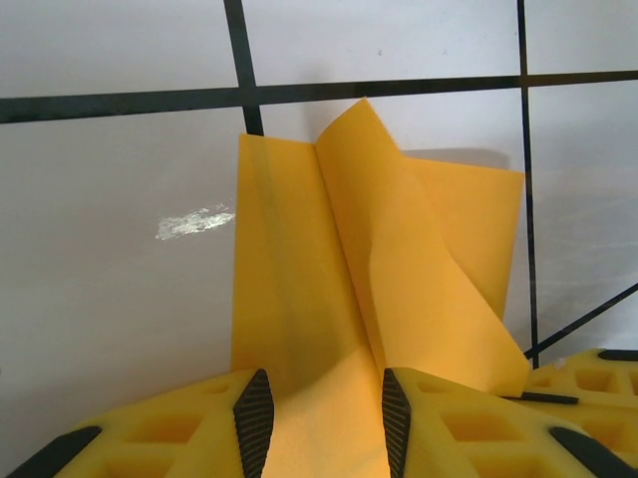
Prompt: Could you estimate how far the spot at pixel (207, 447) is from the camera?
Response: 5.8 cm

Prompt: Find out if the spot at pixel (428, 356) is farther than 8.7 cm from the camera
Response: yes

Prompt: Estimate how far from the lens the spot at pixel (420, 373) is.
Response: 8.4 cm

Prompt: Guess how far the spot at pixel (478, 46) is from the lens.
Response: 11.9 cm

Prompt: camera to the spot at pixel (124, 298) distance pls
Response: 7.6 cm

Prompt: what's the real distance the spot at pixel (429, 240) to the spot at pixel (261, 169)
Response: 4.7 cm

